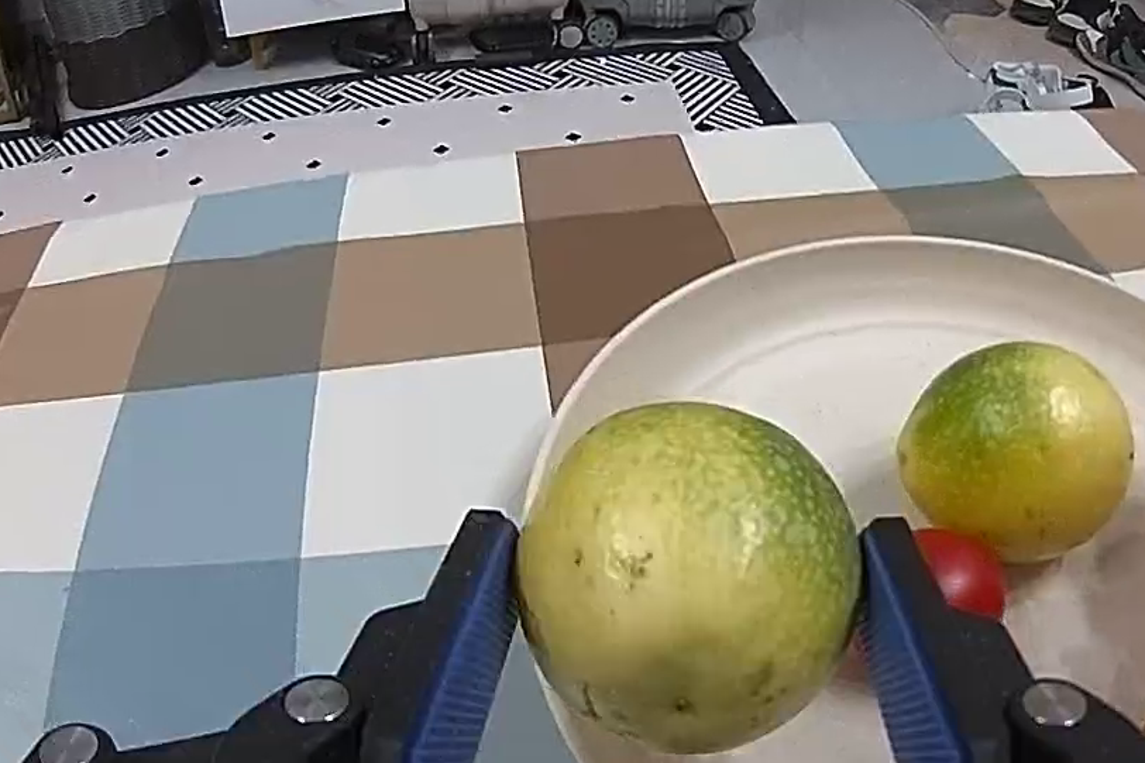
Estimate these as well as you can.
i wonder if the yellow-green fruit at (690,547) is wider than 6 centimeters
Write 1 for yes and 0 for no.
0
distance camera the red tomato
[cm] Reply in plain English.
Roughly 15.6 centimeters.
